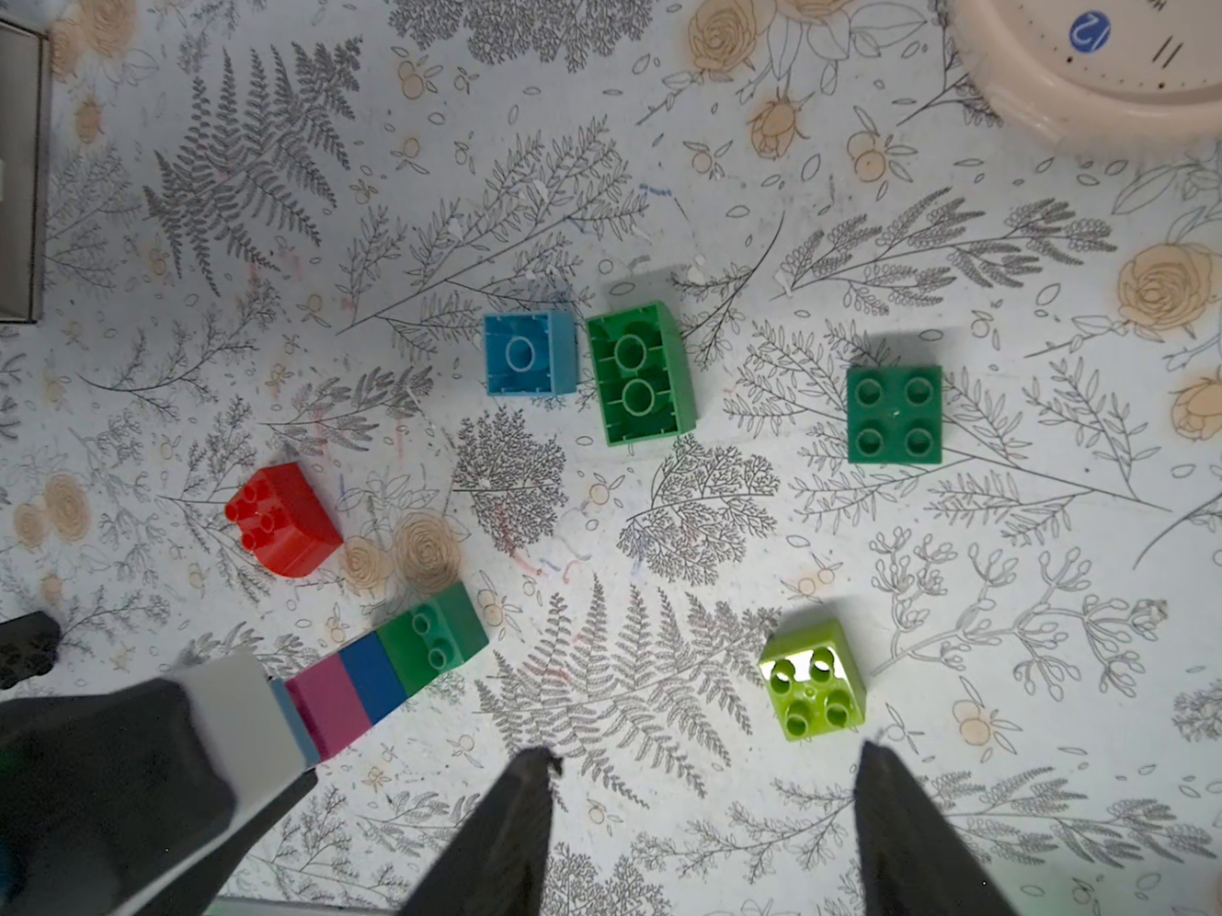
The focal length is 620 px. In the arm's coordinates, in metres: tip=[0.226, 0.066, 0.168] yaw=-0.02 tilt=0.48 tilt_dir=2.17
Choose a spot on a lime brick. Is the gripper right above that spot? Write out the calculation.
Lime brick: at (812, 679)
Where the gripper would land: (819, 533)
Gap right in the picture: about 0.001 m
Gap up in the picture: about -0.047 m
Picture right, in the arm's axes = (cos(yaw), sin(yaw)) = (cos(-0.02), sin(-0.02)) = (1.000, -0.020)
Picture up, in the arm's axes = (-sin(yaw), cos(yaw)) = (0.020, 1.000)
Move = gap right * picture right + gap up * picture up = 0.001 * (1.000, -0.020) + (-0.047) * (0.020, 1.000) = (0.000, -0.047) m
Goal = tip + move = (0.226, 0.066) + (0.000, -0.047) = (0.226, 0.019) m
Distance to move = sqrt(0.000^2 + (-0.047)^2) = 0.047 m
Lined up (within 0.02 m)? 0.047 >= 0.02, so no
